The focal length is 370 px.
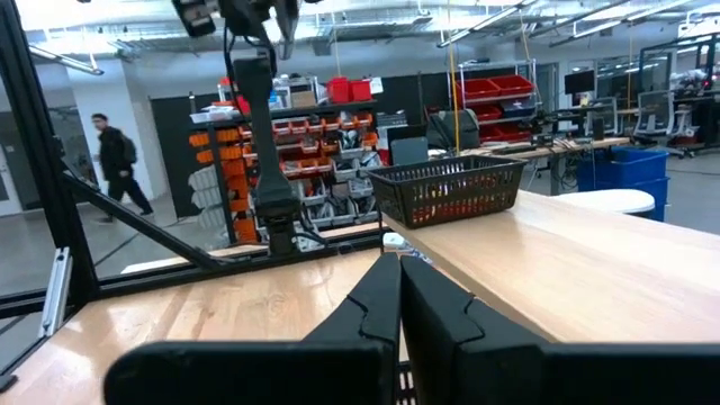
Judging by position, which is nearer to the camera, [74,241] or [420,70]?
[74,241]

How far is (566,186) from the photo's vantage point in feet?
9.814

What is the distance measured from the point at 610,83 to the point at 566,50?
0.740 metres

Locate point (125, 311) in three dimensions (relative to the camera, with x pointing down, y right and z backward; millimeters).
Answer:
(179, -400, -607)

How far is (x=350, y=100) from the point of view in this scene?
232.5cm

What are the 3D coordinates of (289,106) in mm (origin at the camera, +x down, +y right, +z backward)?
(-628, -462, -2310)

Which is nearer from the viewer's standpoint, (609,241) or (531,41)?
(609,241)

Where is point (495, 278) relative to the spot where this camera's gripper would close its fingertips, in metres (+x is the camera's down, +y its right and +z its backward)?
(0.032, 0.080, -0.138)

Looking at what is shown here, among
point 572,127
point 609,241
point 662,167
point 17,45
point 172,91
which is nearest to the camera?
point 609,241

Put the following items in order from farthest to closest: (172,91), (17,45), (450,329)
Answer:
(172,91) > (17,45) > (450,329)

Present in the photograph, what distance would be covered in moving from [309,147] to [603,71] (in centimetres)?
459.3

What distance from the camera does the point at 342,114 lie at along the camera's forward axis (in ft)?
7.551

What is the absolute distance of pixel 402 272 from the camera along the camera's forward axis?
8.7 centimetres

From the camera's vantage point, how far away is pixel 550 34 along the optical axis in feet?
15.599

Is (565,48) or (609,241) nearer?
(609,241)

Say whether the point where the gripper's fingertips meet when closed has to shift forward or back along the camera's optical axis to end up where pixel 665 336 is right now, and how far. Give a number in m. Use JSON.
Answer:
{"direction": "forward", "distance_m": 0.061}

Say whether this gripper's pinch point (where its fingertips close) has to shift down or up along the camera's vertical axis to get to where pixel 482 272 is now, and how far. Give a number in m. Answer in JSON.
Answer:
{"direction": "down", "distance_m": 0.030}

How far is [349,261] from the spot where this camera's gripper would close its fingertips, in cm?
61.3

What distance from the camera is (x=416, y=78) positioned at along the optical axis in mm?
4580

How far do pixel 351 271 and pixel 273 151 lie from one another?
27.2cm

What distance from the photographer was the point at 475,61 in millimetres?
4745

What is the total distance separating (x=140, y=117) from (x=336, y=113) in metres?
3.177

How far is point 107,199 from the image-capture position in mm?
653

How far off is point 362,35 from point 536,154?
2.895 meters

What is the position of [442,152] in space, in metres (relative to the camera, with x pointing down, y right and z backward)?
(-0.392, 0.601, -2.711)

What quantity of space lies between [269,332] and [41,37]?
5072 millimetres

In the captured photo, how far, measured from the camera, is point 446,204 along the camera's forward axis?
1.226 feet
